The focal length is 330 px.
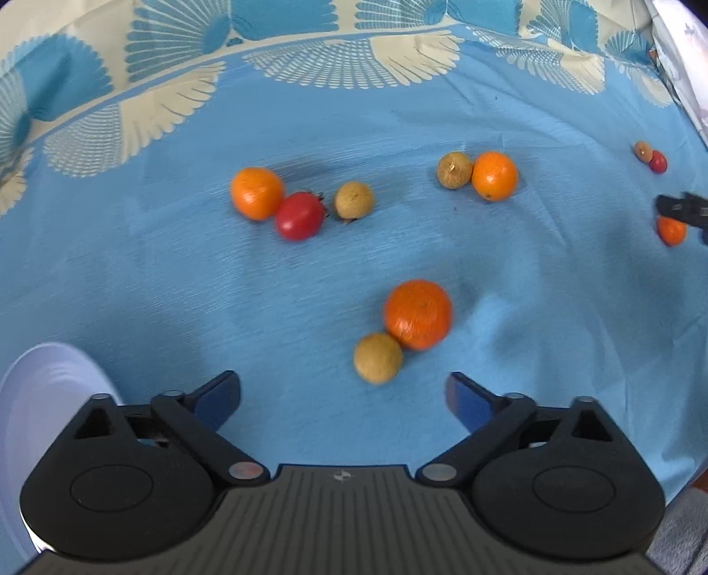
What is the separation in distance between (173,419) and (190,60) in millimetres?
418

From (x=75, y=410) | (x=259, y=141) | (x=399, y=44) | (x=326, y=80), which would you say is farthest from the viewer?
(x=399, y=44)

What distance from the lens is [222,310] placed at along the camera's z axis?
0.193 meters

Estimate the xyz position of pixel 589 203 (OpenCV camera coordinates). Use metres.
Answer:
(0.209, -0.079, 0.218)

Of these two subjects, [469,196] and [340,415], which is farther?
[469,196]

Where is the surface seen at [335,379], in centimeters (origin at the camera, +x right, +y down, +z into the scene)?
(-0.6, 4.5, 17.5)

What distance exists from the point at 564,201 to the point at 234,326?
266 mm

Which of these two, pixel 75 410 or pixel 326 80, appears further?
pixel 326 80

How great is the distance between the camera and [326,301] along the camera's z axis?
193 millimetres

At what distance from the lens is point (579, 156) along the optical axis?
240 mm

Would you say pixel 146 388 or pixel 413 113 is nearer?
pixel 146 388

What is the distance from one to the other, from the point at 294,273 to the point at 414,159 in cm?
12.8

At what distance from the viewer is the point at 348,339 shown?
18.4cm

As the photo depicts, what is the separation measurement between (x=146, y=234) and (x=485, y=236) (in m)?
0.248

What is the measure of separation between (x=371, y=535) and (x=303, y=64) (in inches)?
15.35

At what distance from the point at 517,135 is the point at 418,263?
0.580ft

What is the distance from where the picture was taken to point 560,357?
0.535 ft

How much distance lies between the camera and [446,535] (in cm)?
4.2

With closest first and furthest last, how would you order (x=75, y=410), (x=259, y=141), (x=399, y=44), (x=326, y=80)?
(x=75, y=410) < (x=259, y=141) < (x=326, y=80) < (x=399, y=44)

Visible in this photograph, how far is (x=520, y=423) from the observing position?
0.248ft

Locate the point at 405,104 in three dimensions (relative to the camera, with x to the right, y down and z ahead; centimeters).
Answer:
(5.5, -17.6, 26.2)

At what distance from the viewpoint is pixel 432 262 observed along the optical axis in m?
0.201

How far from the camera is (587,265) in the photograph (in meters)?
0.195
